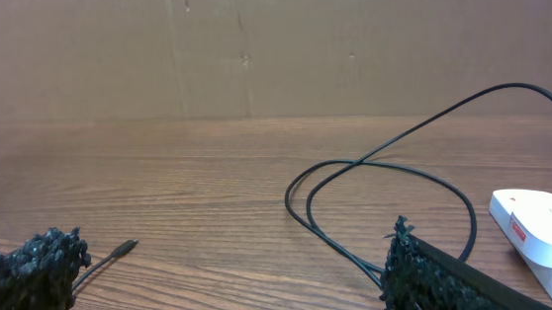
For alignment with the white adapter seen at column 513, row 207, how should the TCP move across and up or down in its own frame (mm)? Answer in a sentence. The in-plane displacement from the gripper axis to the white adapter seen at column 513, row 207 amounts to 268 mm to the right and 125 mm down.
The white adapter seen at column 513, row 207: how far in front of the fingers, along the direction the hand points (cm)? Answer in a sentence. In the pointing direction, the distance still to close between the jaws and the white adapter seen at column 513, row 207 is 18.0 cm.
